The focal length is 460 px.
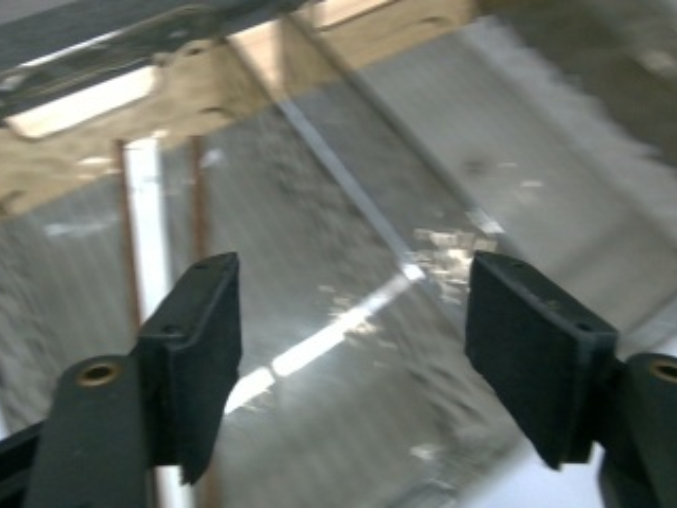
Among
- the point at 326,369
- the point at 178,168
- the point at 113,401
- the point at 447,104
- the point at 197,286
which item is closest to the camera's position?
the point at 113,401

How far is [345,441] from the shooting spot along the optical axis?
0.225 metres

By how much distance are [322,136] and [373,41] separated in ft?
0.334

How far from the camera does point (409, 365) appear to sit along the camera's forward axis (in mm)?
237

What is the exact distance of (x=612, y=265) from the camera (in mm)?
283

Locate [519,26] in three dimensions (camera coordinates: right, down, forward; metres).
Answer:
(0.138, -0.175, 0.355)

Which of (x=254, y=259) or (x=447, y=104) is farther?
(x=447, y=104)

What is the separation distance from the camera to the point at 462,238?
21.7 cm

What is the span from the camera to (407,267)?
191mm

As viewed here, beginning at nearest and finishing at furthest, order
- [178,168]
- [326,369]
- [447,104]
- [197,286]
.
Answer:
1. [197,286]
2. [326,369]
3. [178,168]
4. [447,104]

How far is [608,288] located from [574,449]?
0.235 meters

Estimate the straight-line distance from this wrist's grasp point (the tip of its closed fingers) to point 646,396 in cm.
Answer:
6.3

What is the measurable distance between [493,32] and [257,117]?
22.2cm

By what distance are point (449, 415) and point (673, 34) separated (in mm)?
257

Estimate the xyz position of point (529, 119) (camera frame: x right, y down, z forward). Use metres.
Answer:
(0.135, -0.095, 0.328)

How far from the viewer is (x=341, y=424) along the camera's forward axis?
228mm

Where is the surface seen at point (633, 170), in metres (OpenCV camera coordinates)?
(0.200, -0.057, 0.318)

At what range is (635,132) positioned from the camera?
326 millimetres

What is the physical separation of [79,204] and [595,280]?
31.1 cm

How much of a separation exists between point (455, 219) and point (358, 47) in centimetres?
18.6

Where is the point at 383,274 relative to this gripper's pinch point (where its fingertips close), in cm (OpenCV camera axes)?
(1.5, 0.3, 9.6)

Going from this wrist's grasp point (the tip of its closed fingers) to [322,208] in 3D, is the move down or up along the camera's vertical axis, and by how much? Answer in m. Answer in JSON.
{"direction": "up", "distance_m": 0.030}

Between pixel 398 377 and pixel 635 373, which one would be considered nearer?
pixel 635 373

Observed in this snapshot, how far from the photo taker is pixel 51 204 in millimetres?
265

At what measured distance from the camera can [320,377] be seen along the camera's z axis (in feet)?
0.776

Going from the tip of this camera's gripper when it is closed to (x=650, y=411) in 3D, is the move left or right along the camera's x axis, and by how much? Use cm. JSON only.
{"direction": "right", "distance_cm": 3.4}

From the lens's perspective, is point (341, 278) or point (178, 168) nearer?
point (341, 278)
